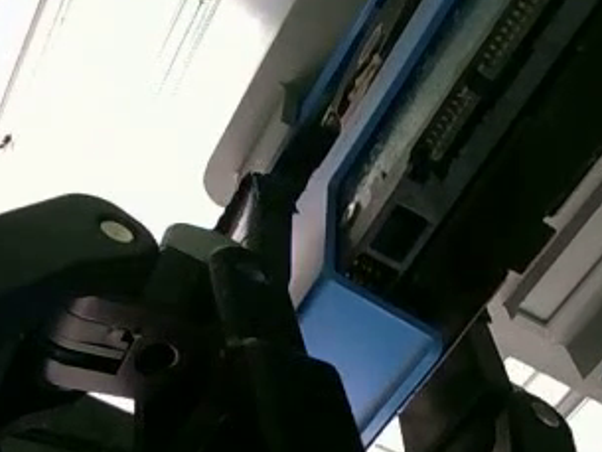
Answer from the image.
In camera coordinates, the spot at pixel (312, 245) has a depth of 125 millimetres.
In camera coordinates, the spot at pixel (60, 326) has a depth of 98 millimetres.
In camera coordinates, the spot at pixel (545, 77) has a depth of 105 millimetres.
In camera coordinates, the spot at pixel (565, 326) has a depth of 289 millimetres.
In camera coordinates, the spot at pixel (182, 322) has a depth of 104 millimetres.
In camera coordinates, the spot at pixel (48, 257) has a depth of 94 millimetres.
